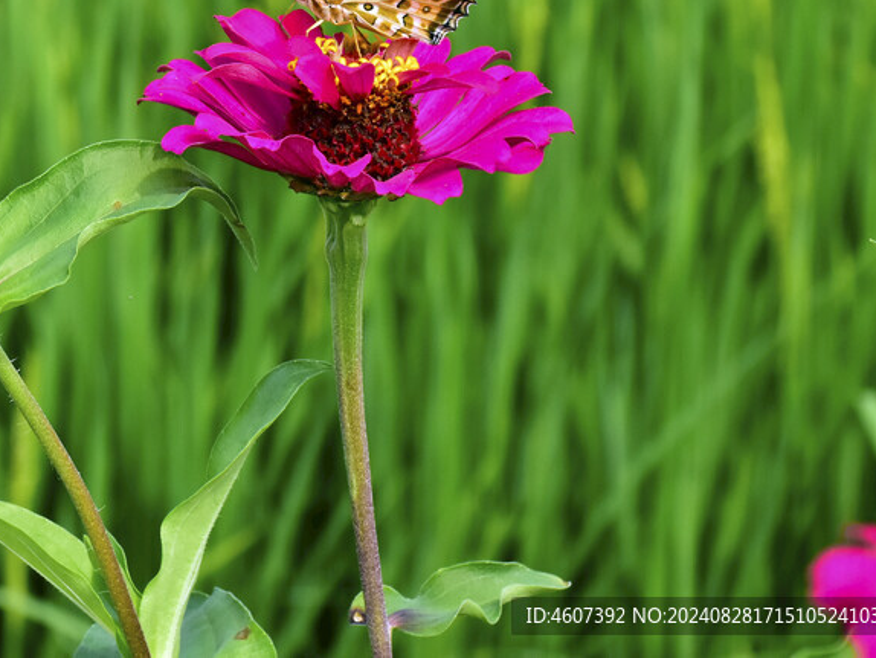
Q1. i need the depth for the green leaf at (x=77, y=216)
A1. 35.3 centimetres

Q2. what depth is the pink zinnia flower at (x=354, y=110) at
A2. 36.8 centimetres

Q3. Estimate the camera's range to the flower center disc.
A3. 37.0 centimetres

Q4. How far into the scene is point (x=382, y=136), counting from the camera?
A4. 37.2 centimetres

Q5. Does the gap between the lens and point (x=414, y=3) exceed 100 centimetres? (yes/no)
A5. No

